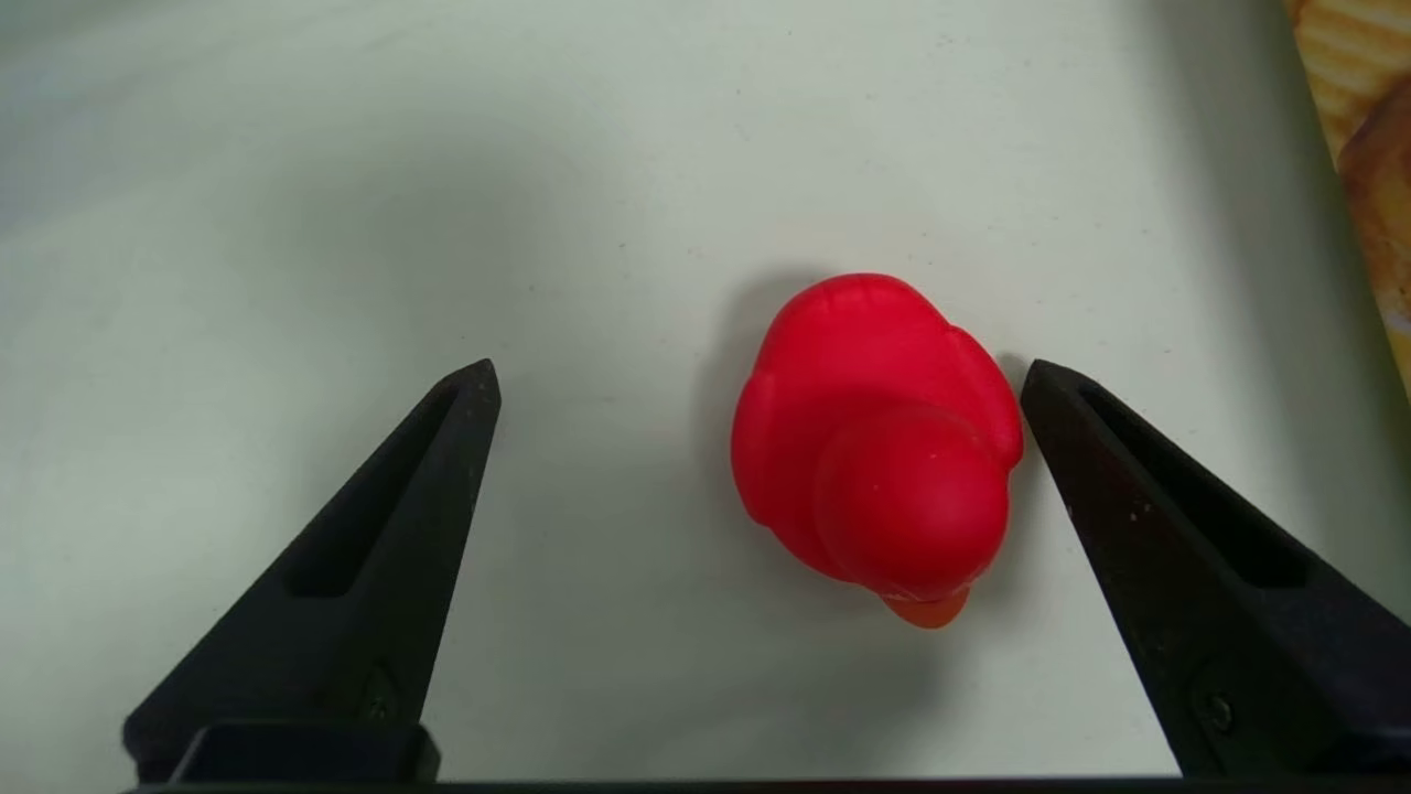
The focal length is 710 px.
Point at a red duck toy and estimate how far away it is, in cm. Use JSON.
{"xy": [876, 441], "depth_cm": 9.6}
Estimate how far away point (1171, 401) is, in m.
0.13
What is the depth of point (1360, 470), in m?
0.13
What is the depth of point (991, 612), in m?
0.13
